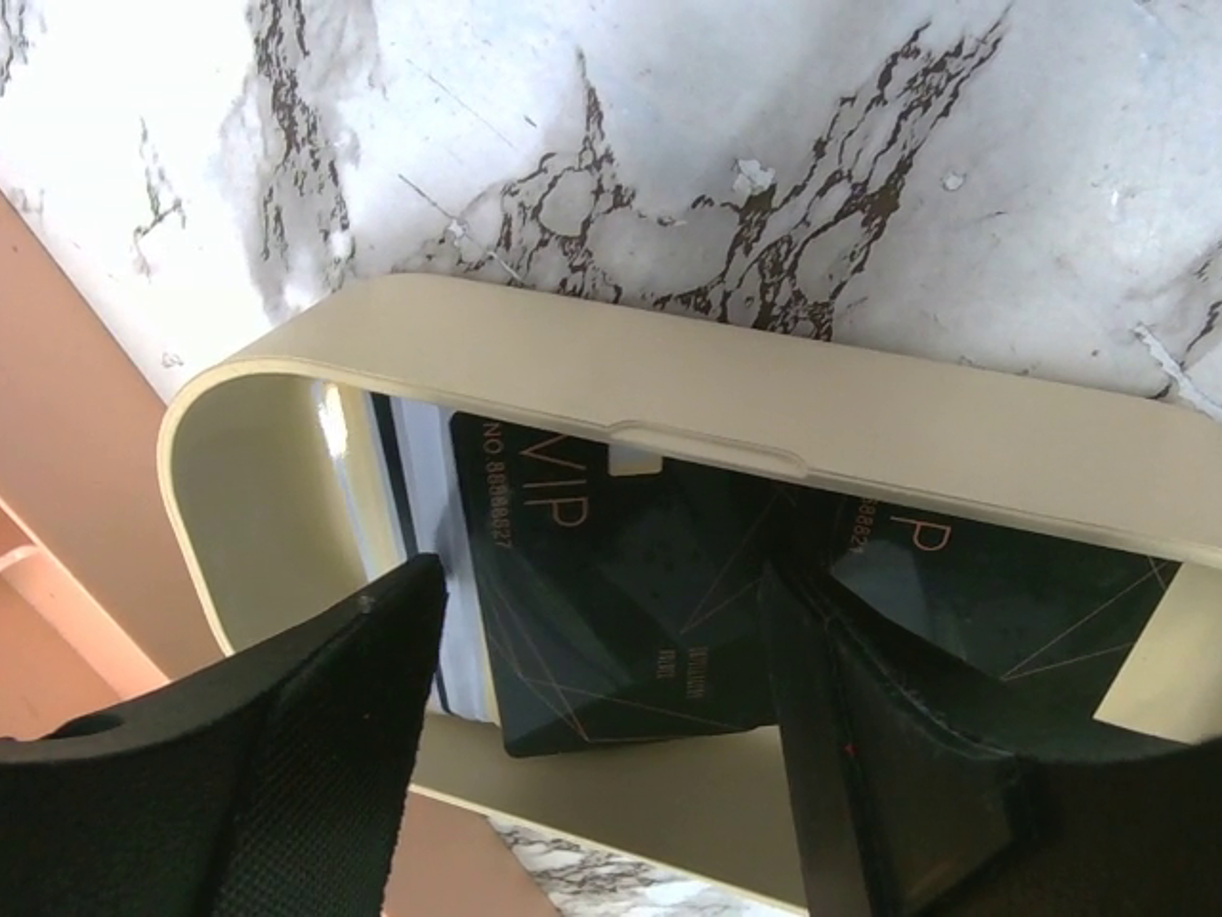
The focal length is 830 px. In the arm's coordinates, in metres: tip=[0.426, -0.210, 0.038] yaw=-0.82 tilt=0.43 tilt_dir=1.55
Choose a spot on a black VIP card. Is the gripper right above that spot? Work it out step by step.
Black VIP card: pixel (615, 558)
Where the gripper would land: (603, 571)
Error right in the image ~ 0.003 m
Error up in the image ~ 0.005 m
Image right, in the arm's axes = (cos(yaw), sin(yaw)) = (cos(-0.82), sin(-0.82)) = (0.682, -0.731)
Image up, in the arm's axes = (-sin(yaw), cos(yaw)) = (0.731, 0.682)
Move = error right * image right + error up * image up = 0.003 * (0.682, -0.731) + 0.005 * (0.731, 0.682) = (0.006, 0.001) m
Target = tip + move = (0.426, -0.210) + (0.006, 0.001) = (0.432, -0.209) m
Length of the move = sqrt(0.006**2 + 0.001**2) = 0.006 m
Lined up (within 0.02 m)? 0.006 < 0.02, so yes
